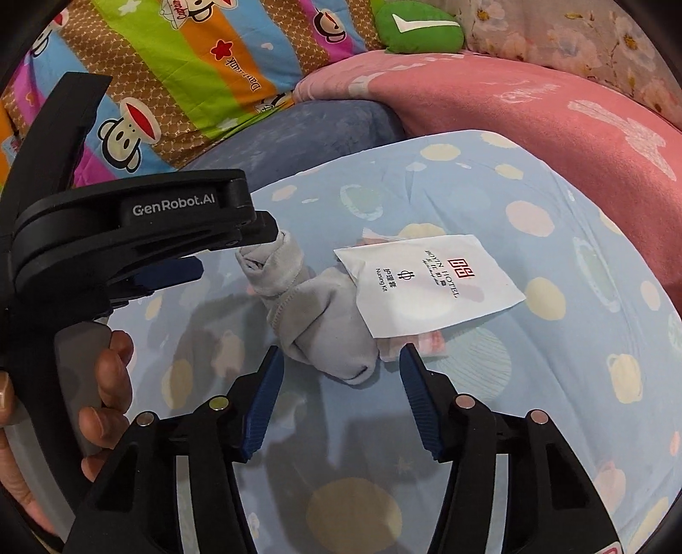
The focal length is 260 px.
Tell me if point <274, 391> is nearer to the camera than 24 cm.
Yes.
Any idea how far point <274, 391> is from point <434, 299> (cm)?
~9.3 cm.
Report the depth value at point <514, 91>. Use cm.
~27.1 cm.
